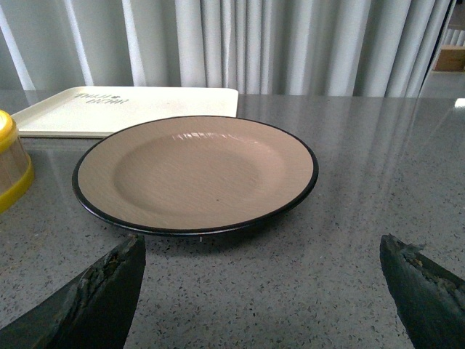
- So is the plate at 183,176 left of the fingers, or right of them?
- The answer is left.
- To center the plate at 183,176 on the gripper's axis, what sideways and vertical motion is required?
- Shift 6.2 cm to the left and 8.5 cm down.
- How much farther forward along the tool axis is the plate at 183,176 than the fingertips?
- Roughly 19.5 cm ahead of the tips.
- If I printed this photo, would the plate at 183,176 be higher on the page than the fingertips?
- Yes.
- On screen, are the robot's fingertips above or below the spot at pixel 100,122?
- In the picture, the robot's fingertips are below the spot at pixel 100,122.
